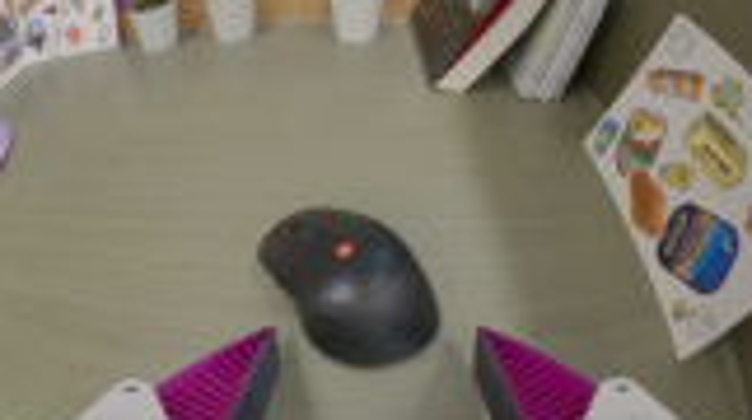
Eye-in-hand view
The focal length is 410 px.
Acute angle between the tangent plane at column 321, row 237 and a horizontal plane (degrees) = 16
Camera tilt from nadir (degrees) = 41
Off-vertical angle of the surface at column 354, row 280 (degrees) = 74
